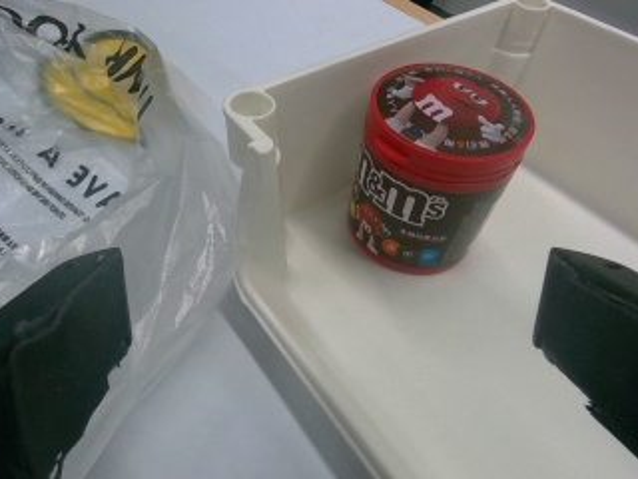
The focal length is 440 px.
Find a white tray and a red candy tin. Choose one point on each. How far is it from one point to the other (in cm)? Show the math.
White tray: pixel (451, 404), depth ≈ 17.1 cm
Red candy tin: pixel (449, 120), depth ≈ 16.1 cm
Gap in the image plane ≈ 11.0 cm
Depth gap = 17.1 − 16.1 = 1.0 cm
Total distance = √(gap in the image plane² + depth gap²) = √(11.0² + 1.0²) = 11.0 cm
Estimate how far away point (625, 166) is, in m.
0.22
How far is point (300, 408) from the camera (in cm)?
16.7
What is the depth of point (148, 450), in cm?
15.7
